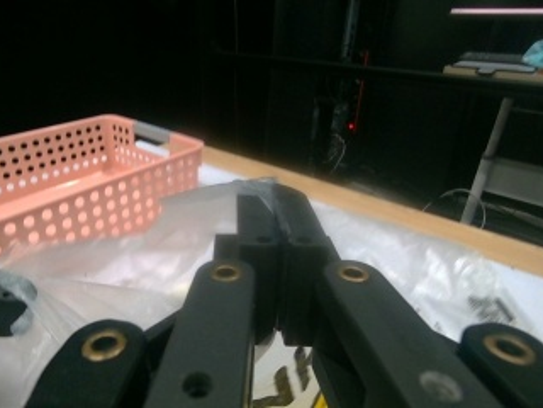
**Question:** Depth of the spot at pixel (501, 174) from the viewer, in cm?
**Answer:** I'd say 154.5 centimetres.

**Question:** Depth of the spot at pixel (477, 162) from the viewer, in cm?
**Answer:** I'd say 159.1 centimetres.

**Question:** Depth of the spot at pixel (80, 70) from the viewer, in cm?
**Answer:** I'd say 102.3 centimetres.

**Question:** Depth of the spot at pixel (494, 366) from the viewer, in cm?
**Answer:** I'd say 5.6 centimetres.

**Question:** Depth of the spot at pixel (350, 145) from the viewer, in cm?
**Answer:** I'd say 206.8 centimetres.

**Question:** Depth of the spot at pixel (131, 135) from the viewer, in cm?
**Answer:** I'd say 50.3 centimetres.

